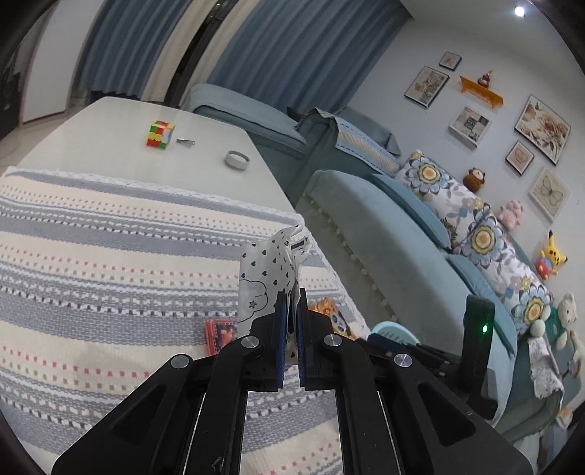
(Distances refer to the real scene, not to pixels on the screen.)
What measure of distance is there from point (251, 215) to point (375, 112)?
7.096ft

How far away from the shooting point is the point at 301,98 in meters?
1.999

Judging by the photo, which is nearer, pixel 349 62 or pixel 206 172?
pixel 206 172

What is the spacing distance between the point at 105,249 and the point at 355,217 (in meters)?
0.949

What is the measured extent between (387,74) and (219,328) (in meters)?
2.694

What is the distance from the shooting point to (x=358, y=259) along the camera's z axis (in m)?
0.966

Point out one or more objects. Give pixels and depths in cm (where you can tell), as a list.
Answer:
- blue sofa (395, 241): 84.1 cm
- colour cube (160, 134): 43.0 cm
- white ring (237, 160)
- striped cloth (109, 263): 20.2 cm

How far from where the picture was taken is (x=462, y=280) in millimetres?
870

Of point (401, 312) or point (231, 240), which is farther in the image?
point (401, 312)

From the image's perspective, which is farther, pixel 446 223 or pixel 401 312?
pixel 446 223

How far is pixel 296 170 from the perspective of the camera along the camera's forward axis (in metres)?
1.350

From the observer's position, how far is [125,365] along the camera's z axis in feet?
0.468

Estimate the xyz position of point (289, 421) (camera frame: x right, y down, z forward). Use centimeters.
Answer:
(-0.4, 19.1, 18.3)

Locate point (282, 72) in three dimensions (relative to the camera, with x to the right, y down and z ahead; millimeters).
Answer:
(-101, -1627, 1706)

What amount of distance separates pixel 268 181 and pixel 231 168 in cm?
11.4

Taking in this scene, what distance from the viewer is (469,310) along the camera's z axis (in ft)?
0.452

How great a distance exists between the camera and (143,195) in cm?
31.6

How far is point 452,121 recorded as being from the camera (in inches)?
51.75
